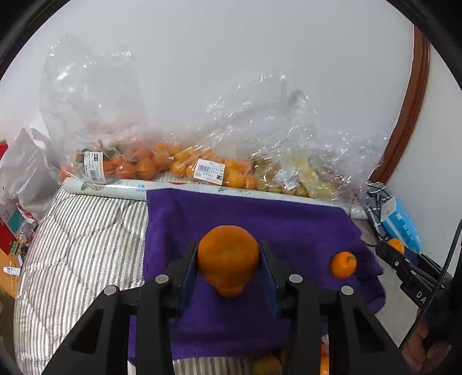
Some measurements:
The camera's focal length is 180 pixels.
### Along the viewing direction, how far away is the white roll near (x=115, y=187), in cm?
about 24.8 cm

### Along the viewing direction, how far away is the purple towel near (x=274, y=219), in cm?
about 28.7 cm

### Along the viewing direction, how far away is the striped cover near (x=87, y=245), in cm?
about 18.9 cm

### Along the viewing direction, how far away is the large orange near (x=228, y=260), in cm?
about 9.8 cm

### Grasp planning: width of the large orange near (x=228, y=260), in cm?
about 4.0 cm

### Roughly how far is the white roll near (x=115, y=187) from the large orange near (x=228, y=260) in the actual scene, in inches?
about 9.6 in

